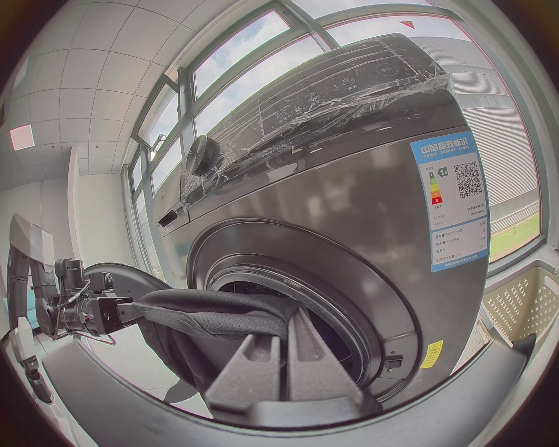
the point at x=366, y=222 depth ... 11.6 cm
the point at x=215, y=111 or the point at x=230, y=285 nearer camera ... The point at x=230, y=285
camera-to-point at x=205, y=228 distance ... 22.4 cm
